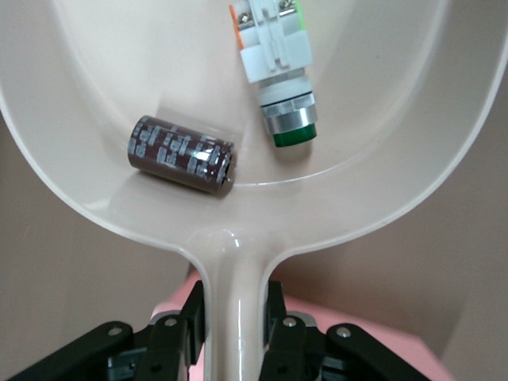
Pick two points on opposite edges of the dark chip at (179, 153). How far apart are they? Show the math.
Real span ≈ 3.0 cm
Edge pixels: (171, 180), (188, 129)
Span in pixels = √((188 - 171)² + (180 - 129)²) = 54 px
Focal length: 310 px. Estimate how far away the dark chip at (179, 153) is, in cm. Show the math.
Depth = focal length × real span / span in pixels = 310 × 3.0 / 54 = 17.2 cm
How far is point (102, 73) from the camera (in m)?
0.164
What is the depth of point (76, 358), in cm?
9.5
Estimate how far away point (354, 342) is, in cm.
10.3
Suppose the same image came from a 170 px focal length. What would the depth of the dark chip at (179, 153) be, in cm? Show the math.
Depth = focal length × real span / span in pixels = 170 × 3.0 / 54 = 9.4 cm
